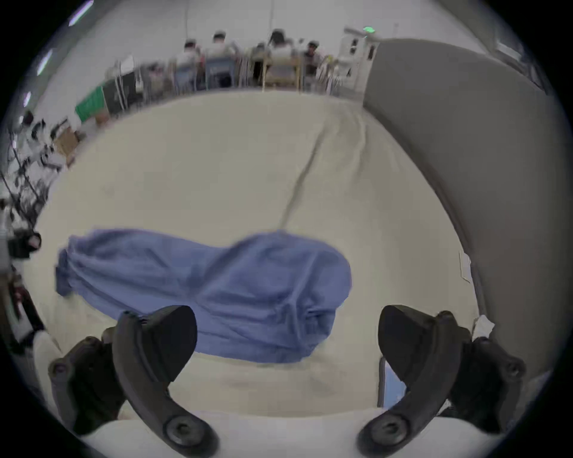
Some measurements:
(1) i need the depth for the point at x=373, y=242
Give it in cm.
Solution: I'd estimate 29.9 cm.
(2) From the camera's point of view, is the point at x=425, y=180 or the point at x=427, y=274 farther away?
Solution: The point at x=425, y=180 is more distant.
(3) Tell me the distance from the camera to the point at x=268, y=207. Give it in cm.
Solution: It's roughly 33.0 cm from the lens.
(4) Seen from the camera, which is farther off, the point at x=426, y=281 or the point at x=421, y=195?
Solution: The point at x=421, y=195 is more distant.
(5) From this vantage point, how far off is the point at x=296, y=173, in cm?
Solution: Roughly 39.7 cm.
